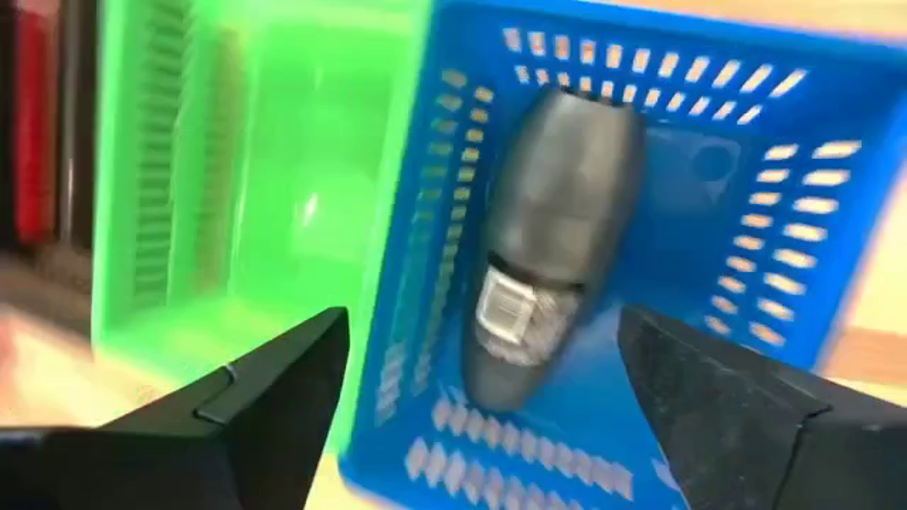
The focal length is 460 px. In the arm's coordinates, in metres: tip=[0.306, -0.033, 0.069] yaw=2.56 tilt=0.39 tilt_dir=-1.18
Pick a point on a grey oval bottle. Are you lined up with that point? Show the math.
Grey oval bottle: pixel (546, 234)
Going straight down, the gripper lands at: (528, 296)
Offset right in the picture ≈ 0.004 m
Offset up in the picture ≈ 0.021 m
Picture right, in the arm's axes = (cos(yaw), sin(yaw)) = (cos(2.56), sin(2.56)) = (-0.836, 0.549)
Picture up, in the arm's axes = (-sin(yaw), cos(yaw)) = (-0.549, -0.836)
Move = offset right · picture right + offset up · picture up = 0.004 · (-0.836, 0.549) + 0.021 · (-0.549, -0.836) = (-0.015, -0.015) m
New position = tip + move = (0.306, -0.033) + (-0.015, -0.015) = (0.291, -0.048) m
Length of the move = √((-0.015)² + (-0.015)²) = 0.021 m
Lined up (within 0.02 m)? 0.021 ≥ 0.02, so no
